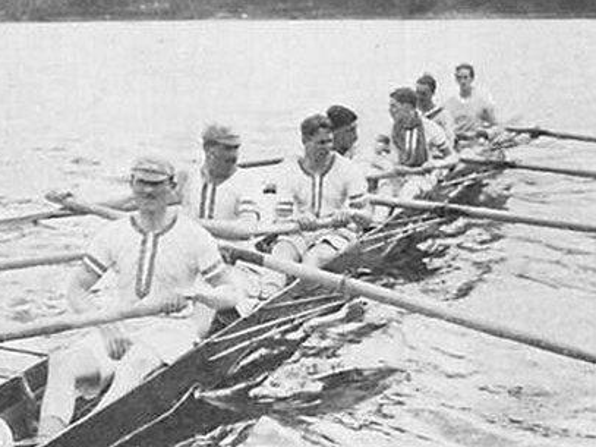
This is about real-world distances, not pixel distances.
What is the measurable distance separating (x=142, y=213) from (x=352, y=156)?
5.16m

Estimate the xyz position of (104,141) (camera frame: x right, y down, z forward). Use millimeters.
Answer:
(-4520, -1917, 23993)

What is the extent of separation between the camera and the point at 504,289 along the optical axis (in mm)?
10917

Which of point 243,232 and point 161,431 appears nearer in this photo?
point 161,431

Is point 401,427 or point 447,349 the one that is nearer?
point 401,427

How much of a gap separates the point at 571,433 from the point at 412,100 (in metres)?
4.76

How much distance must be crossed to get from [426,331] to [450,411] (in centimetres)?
180

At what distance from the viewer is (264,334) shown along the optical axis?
7057mm

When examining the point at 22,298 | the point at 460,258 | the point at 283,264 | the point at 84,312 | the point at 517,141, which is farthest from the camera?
the point at 517,141

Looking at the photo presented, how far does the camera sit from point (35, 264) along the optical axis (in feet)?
23.6

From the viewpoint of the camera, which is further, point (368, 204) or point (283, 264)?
point (368, 204)

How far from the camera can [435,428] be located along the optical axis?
709 centimetres

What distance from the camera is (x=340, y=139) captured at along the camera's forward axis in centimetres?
965

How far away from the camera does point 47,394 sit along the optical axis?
5.37 metres

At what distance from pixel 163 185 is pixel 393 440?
8.16 ft

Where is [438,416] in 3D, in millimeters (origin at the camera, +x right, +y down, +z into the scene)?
(993, 1365, 7305)

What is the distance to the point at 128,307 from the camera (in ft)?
17.9

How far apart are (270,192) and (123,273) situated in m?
3.52

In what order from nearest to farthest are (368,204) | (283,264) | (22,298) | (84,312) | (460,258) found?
(84,312) → (283,264) → (368,204) → (22,298) → (460,258)

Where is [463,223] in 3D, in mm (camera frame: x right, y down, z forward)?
(2248, 0, 14028)

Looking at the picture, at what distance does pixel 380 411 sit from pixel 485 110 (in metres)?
8.03

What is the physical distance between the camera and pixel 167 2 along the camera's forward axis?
223 ft

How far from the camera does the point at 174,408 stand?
6147mm
